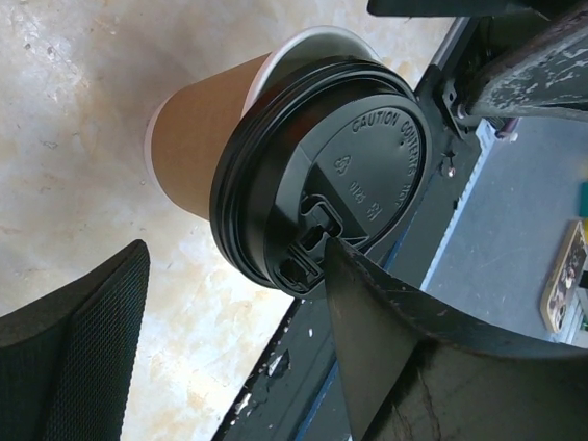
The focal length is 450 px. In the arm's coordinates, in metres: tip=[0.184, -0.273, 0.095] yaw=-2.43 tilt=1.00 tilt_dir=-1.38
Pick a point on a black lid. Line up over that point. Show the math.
Black lid: at (329, 177)
Where the gripper would land: (236, 249)
Offset right in the picture: about 0.021 m
Offset up in the picture: about 0.024 m
Picture right, in the arm's axes = (cos(yaw), sin(yaw)) = (cos(-2.43), sin(-2.43)) = (-0.757, -0.653)
Picture up, in the arm's axes = (-sin(yaw), cos(yaw)) = (0.653, -0.757)
Move = offset right * picture right + offset up * picture up = 0.021 * (-0.757, -0.653) + 0.024 * (0.653, -0.757) = (0.000, -0.032) m
Target = tip + move = (0.184, -0.273) + (0.000, -0.032) = (0.184, -0.305) m
Distance to move = sqrt(0.000^2 + (-0.032)^2) = 0.032 m
Lined up already (within 0.02 m)? 0.032 >= 0.02, so no
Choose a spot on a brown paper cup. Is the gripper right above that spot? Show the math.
Brown paper cup: at (196, 144)
Where the gripper would land: (236, 249)
Offset right in the picture: about 0.002 m
Offset up in the picture: about 0.036 m
Picture right, in the arm's axes = (cos(yaw), sin(yaw)) = (cos(-2.43), sin(-2.43)) = (-0.757, -0.653)
Picture up, in the arm's axes = (-sin(yaw), cos(yaw)) = (0.653, -0.757)
Move = offset right * picture right + offset up * picture up = 0.002 * (-0.757, -0.653) + 0.036 * (0.653, -0.757) = (0.022, -0.029) m
Target = tip + move = (0.184, -0.273) + (0.022, -0.029) = (0.206, -0.302) m
Distance to move = sqrt(0.022^2 + (-0.029)^2) = 0.036 m
Lined up (within 0.02 m)? 0.036 >= 0.02, so no
